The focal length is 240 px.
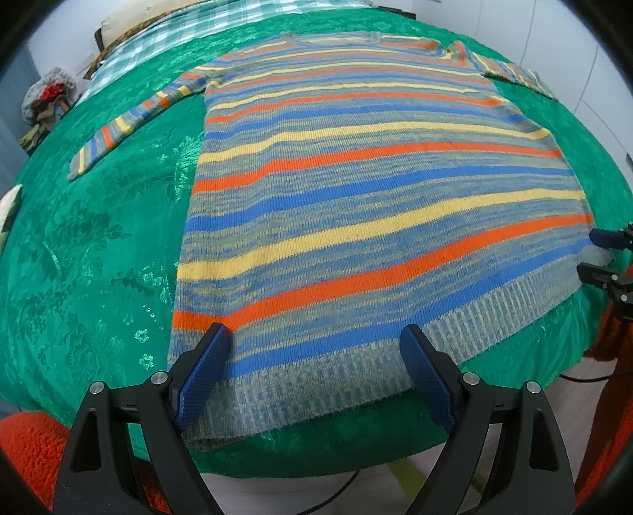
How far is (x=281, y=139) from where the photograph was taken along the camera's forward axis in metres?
0.152

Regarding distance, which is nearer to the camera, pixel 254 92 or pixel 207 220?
pixel 207 220

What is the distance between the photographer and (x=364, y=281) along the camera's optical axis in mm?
110

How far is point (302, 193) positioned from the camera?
0.432 feet

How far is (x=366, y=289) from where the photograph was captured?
109 millimetres

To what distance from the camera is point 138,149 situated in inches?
7.34

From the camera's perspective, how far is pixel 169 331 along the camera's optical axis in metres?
0.107

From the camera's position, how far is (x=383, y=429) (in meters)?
0.085

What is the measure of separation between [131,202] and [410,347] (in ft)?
0.691

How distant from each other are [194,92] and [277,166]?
0.739 feet

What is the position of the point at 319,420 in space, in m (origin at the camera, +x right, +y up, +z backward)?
(0.003, -0.068, -0.088)

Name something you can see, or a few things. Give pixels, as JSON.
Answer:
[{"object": "green-covered bed", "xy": [91, 258]}, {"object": "green-and-white checked cloth", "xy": [166, 35]}]

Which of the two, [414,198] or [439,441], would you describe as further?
[414,198]

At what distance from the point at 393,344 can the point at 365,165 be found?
0.336 feet

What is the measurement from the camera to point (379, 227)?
4.74 inches

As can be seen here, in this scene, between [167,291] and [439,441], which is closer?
[439,441]

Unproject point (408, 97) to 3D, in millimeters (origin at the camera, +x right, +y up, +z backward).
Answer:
(91, 155, -180)

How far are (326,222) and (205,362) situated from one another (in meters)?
0.087
